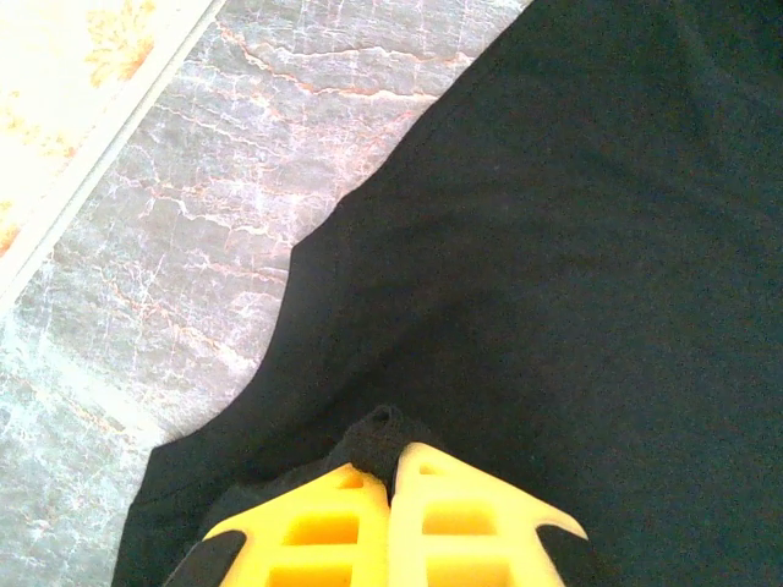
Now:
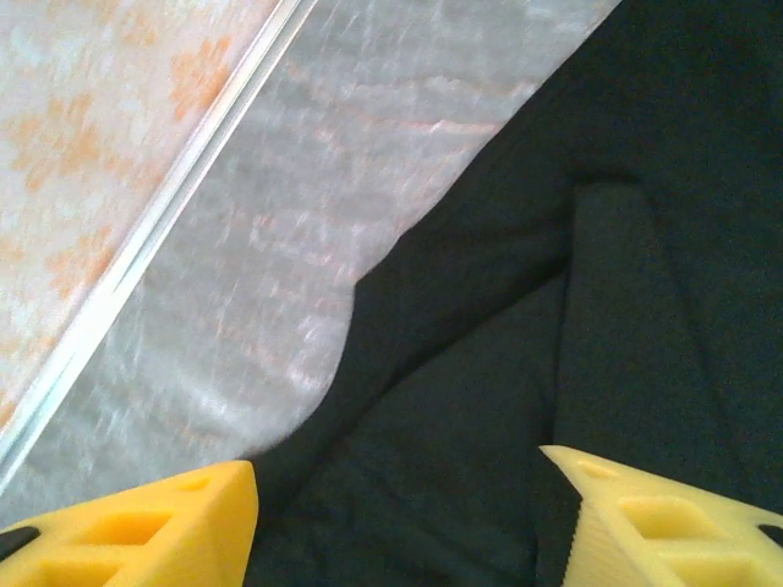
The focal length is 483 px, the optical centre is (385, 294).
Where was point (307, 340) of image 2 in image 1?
[242, 317]
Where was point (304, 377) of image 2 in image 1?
[237, 356]
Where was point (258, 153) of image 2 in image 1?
[188, 119]
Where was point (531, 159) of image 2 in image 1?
[471, 129]
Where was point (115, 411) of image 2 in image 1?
[15, 406]
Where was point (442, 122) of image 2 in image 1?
[382, 92]
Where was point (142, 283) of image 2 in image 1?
[50, 261]
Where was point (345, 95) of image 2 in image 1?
[282, 63]
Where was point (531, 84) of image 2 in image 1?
[470, 57]
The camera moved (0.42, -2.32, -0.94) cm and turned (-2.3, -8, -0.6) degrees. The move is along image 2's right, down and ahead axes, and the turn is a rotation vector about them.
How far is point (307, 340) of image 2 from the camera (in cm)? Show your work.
In image 1: (242, 317)
Lens distortion: small
With the camera's turn undone = (242, 317) rotated by (2.3, 8, 0.6) degrees = (313, 296)
Disparity in y = 296 - 340 = -44 px
Pixels from centre = 296 - 294 = 2 px
Depth = (focal length * move down - pixels from centre * move ahead) / disparity = (483 * (-2.32) - 2 * (-0.94)) / (-44) = (-1120.56 - (-1.88)) / (-44) = -1118.68 / (-44) = 25.4 cm
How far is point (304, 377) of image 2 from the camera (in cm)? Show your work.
In image 1: (237, 356)
Lens distortion: small
With the camera's turn undone = (237, 356) rotated by (2.3, 8, 0.6) degrees = (308, 334)
Disparity in y = 334 - 377 = -43 px
Pixels from centre = 334 - 294 = 40 px
Depth = (focal length * move down - pixels from centre * move ahead) / disparity = (483 * (-2.32) - 40 * (-0.94)) / (-43) = (-1120.56 - (-37.6)) / (-43) = -1082.96 / (-43) = 25.2 cm
